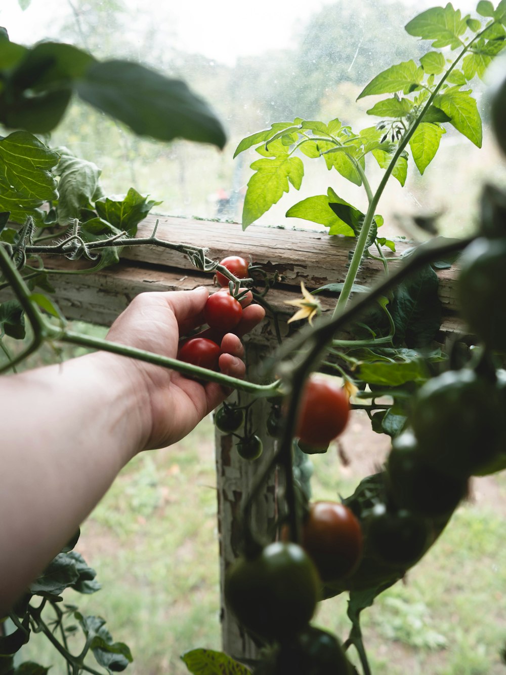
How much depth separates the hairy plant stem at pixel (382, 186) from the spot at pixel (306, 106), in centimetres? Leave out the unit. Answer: 15.1
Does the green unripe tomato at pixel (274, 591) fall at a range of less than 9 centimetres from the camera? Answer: No.
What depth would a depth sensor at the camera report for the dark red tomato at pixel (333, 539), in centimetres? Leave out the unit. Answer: 24.9
